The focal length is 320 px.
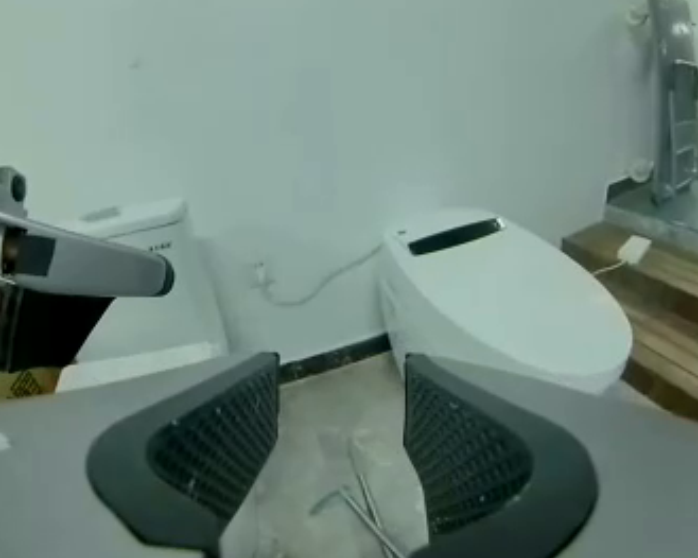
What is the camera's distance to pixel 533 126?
3.189 ft

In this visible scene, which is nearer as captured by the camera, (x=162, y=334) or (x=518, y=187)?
(x=162, y=334)

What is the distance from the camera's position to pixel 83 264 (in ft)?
0.405

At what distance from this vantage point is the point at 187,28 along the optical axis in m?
0.535

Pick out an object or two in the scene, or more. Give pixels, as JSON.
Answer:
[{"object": "metal handles", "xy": [374, 503]}]

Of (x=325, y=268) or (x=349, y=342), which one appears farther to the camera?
(x=349, y=342)

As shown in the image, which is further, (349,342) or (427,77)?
(349,342)

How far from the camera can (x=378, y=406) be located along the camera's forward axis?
99.2 cm

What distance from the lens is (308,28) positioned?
621mm

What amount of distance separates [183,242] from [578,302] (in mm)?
789

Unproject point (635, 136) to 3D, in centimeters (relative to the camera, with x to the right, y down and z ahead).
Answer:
(151.1, -64.8, 122.5)

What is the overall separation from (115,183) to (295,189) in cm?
46.1

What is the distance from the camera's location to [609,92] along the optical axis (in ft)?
3.417

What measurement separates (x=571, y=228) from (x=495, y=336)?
1.098 m

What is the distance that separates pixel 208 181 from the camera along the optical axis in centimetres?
72.3

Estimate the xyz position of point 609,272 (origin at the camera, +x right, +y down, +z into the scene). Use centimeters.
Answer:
(104.1, 2.4, 109.7)

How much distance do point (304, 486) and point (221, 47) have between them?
3.608 ft

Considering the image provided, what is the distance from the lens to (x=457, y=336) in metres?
0.584
